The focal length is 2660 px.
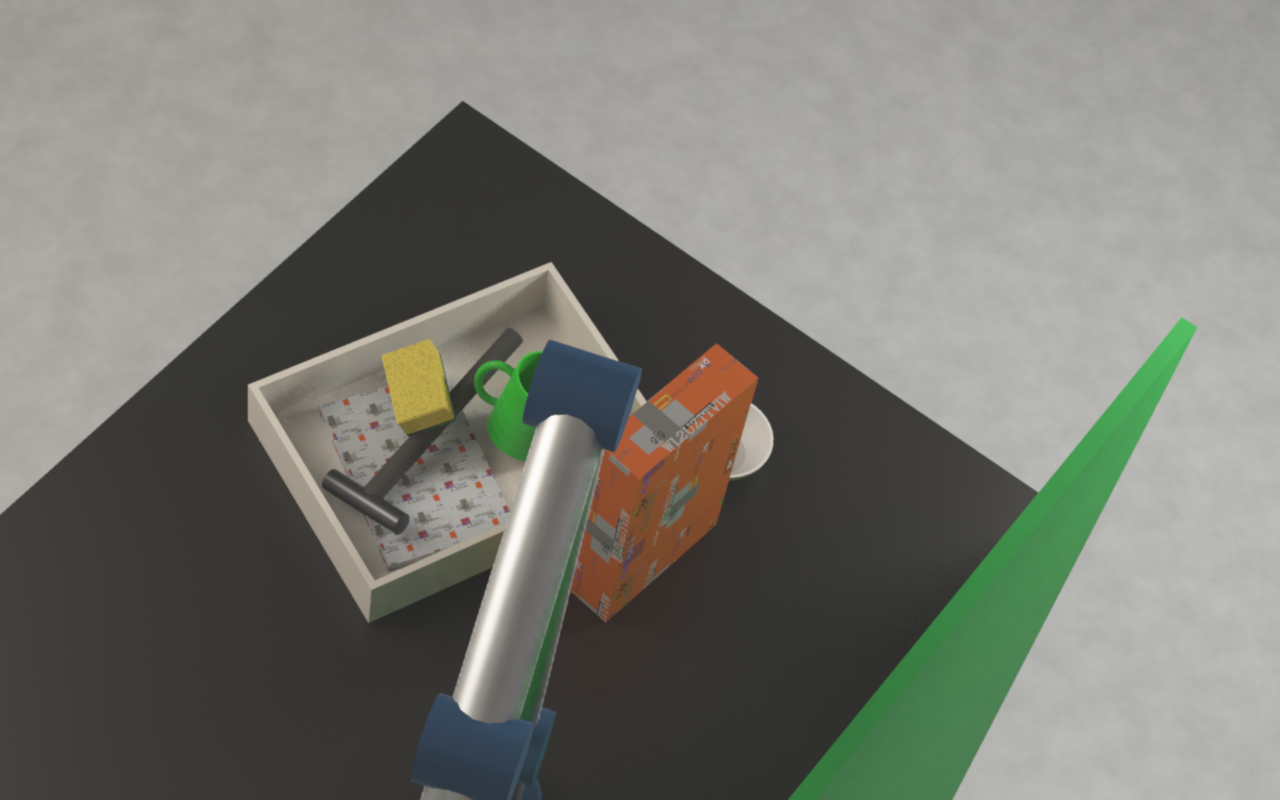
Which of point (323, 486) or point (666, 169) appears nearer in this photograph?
point (323, 486)

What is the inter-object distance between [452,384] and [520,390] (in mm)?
168

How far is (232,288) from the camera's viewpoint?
4182 mm

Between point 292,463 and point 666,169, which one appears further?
point 666,169

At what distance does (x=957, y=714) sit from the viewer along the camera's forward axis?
10.221 feet

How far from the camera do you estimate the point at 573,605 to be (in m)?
3.01

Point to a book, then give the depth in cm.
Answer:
[429, 490], 304.7 cm

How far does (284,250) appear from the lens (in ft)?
13.89

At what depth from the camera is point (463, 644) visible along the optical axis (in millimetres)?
2961

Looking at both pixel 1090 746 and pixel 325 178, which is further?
pixel 325 178

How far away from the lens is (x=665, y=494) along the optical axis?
9.357 feet

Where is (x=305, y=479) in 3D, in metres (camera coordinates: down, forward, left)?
(0.089, 2.967, 0.374)

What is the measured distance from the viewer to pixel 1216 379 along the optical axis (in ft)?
14.19

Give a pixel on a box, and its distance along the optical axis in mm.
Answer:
[663,481], 2815 mm

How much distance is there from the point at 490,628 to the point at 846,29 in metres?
2.56

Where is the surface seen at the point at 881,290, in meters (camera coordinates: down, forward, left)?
(-0.179, 4.340, -0.395)

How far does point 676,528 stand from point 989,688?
52.9 centimetres

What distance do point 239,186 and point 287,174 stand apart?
0.08 meters

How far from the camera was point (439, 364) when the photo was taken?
3.05 metres
